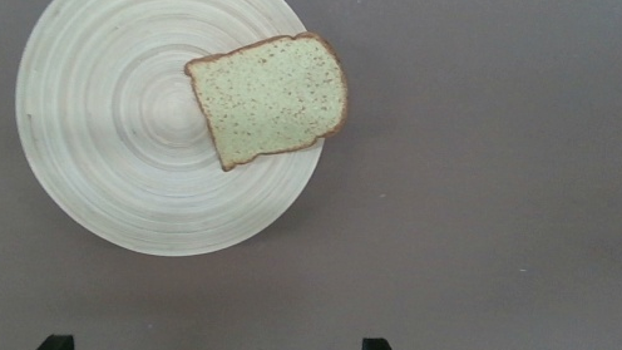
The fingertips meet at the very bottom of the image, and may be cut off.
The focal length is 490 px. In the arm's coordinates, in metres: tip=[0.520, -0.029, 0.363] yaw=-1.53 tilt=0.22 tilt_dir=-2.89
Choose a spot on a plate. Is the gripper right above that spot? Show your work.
Plate: at (115, 107)
Going straight down, the gripper lands at: (223, 124)
Gap right in the picture ≈ -0.109 m
Gap up in the picture ≈ 0.016 m
Picture right, in the arm's axes = (cos(yaw), sin(yaw)) = (cos(-1.53), sin(-1.53)) = (0.041, -0.999)
Picture up, in the arm's axes = (-sin(yaw), cos(yaw)) = (0.999, 0.041)
Move = gap right · picture right + gap up · picture up = -0.109 · (0.041, -0.999) + 0.016 · (0.999, 0.041) = (0.012, 0.110) m
New position = tip + move = (0.520, -0.029) + (0.012, 0.110) = (0.532, 0.081) m
Distance to move = √(0.012² + 0.110²) = 0.111 m
Lined up (within 0.02 m)? 0.111 ≥ 0.02, so no
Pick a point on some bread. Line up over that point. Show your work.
Bread: at (271, 99)
Going straight down, the gripper lands at: (223, 124)
Gap right in the picture ≈ 0.046 m
Gap up in the picture ≈ 0.025 m
Picture right, in the arm's axes = (cos(yaw), sin(yaw)) = (cos(-1.53), sin(-1.53)) = (0.041, -0.999)
Picture up, in the arm's axes = (-sin(yaw), cos(yaw)) = (0.999, 0.041)
Move = gap right · picture right + gap up · picture up = 0.046 · (0.041, -0.999) + 0.025 · (0.999, 0.041) = (0.027, -0.045) m
New position = tip + move = (0.520, -0.029) + (0.027, -0.045) = (0.547, -0.074) m
Distance to move = √(0.027² + (-0.045)²) = 0.052 m
Already lined up (within 0.02 m)? 0.052 ≥ 0.02, so no
